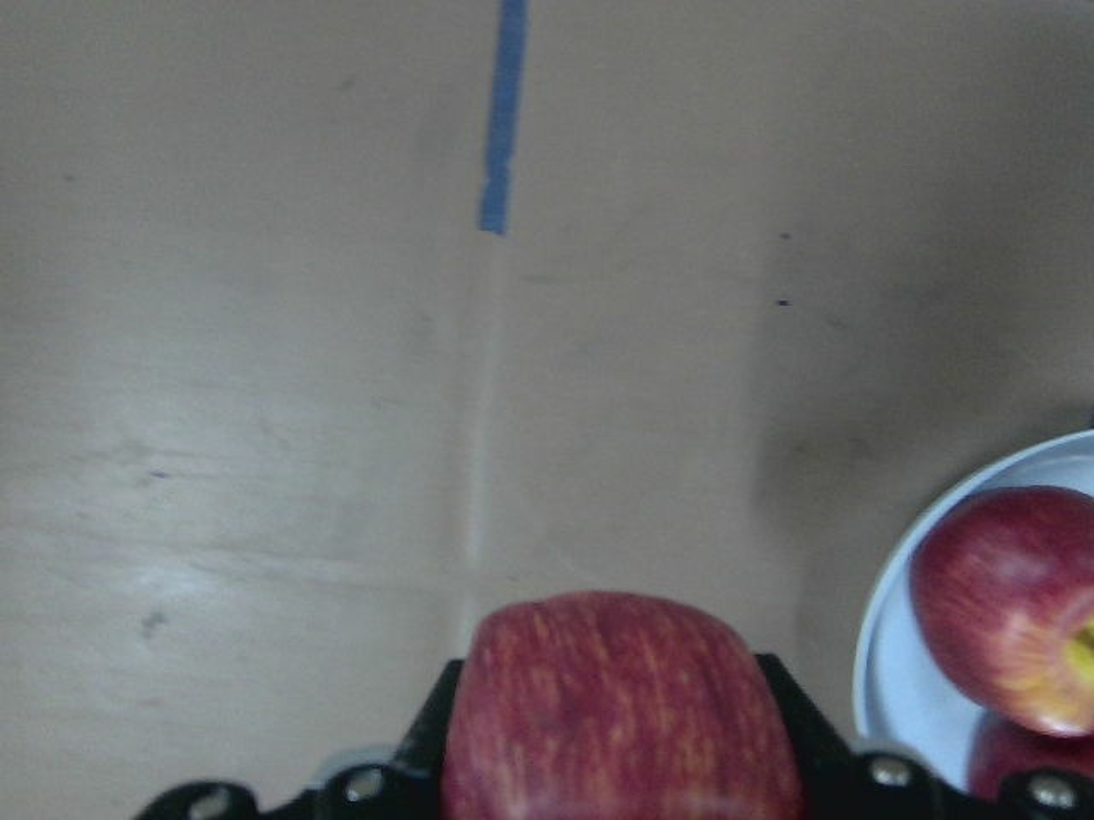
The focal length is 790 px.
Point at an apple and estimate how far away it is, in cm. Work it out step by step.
Pixel: (605, 704)
Opposite edges: (453, 705), (776, 705)
Apparent size = 776 - 453 = 323 px
Actual size ~ 5.2 cm
Depth = focal length * actual size / apparent size = 790 * 5.2 / 323 = 12.7 cm
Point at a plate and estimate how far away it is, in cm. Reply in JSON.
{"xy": [910, 708], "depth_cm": 25.9}
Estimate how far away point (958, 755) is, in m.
0.261
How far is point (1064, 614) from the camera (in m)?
0.215
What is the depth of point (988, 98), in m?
0.266
